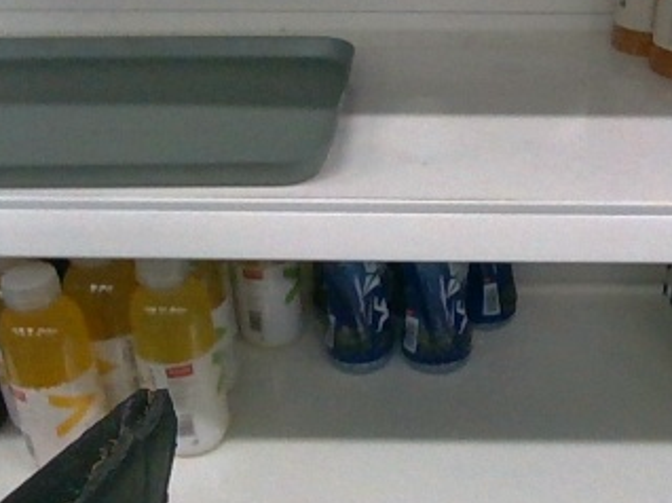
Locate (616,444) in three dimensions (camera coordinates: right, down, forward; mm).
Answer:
(243, 168, 716)

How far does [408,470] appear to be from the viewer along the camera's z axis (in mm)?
710

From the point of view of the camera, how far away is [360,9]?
2.541 feet

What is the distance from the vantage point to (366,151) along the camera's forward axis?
0.55 m

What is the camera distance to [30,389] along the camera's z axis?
0.67 m

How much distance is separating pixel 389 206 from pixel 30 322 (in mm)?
318

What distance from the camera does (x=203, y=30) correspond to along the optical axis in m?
0.81

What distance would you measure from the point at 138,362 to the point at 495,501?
305 millimetres

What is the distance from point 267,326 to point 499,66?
0.34 m

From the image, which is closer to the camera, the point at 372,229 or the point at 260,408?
the point at 372,229

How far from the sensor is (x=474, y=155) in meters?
0.54

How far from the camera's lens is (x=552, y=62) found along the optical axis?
0.69 meters

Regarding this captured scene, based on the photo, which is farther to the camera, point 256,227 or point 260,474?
point 260,474

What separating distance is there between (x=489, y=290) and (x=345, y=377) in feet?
0.54

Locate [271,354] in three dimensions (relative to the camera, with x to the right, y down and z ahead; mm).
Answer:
(-61, 100, 851)

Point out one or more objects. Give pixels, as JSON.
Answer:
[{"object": "tray", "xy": [64, 108]}, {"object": "shelf", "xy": [590, 153]}]

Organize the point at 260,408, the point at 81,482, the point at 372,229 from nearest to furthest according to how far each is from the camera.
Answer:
the point at 81,482, the point at 372,229, the point at 260,408

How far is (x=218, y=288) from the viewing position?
0.71 meters
